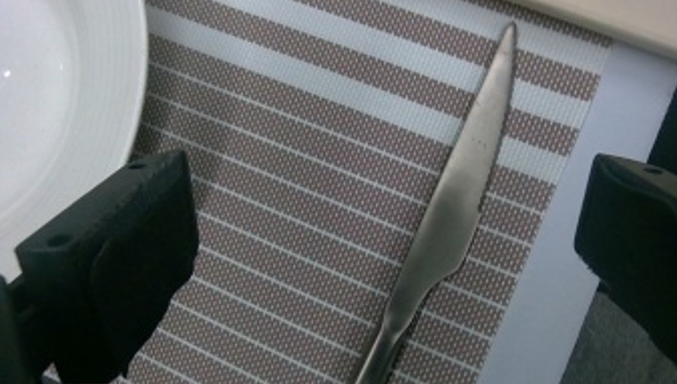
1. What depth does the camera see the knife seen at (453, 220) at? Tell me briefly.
The knife seen at (453, 220) sits 166 millimeters from the camera.
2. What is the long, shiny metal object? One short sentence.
It is a table knife.
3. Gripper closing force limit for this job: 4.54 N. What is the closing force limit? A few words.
4.54 N
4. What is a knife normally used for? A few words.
Cutting food
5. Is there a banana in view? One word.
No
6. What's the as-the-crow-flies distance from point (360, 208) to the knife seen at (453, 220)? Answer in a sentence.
The distance from point (360, 208) to the knife seen at (453, 220) is 36 millimeters.
